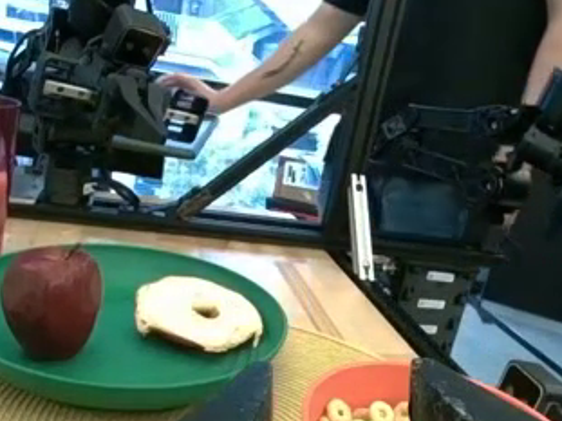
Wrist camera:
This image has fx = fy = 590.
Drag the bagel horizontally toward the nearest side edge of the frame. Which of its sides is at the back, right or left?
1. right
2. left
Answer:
1. right
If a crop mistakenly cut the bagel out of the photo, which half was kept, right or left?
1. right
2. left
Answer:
1. right
